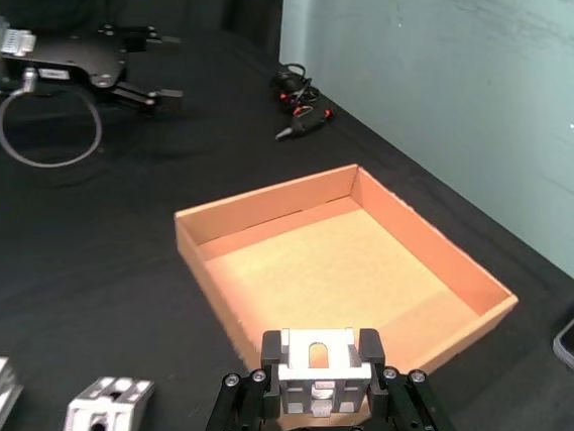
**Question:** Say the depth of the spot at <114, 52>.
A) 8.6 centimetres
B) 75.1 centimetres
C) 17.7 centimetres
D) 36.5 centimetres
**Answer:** D)

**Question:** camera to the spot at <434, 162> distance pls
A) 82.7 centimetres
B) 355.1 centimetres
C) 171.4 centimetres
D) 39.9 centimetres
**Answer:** A)

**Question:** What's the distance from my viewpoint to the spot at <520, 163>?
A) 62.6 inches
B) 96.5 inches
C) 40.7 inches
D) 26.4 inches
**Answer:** D)

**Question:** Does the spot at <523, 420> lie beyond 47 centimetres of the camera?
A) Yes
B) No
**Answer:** B)

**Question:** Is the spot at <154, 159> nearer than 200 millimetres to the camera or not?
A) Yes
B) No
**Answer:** B)

